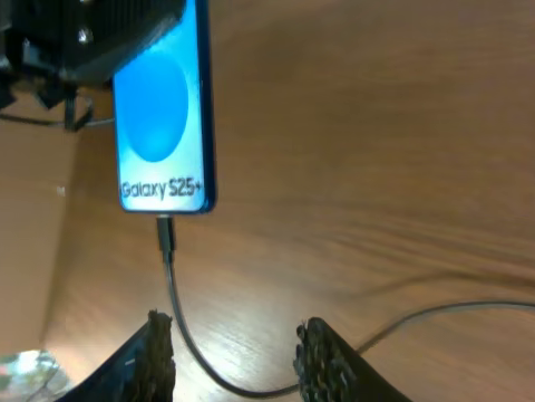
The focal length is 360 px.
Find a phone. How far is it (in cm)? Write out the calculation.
Location: (163, 82)
Endpoints: (160, 39), (168, 212)
Size in pixels = √((168 − 160)² + (212 − 39)²) = 173 px
Actual size ≈ 8.7 cm
Distance = focal length × actual size ÷ size in pixels = 360 × 8.7 ÷ 173 = 18.1 cm
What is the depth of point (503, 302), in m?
0.26
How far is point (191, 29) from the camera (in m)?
0.17
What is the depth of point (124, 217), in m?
0.68
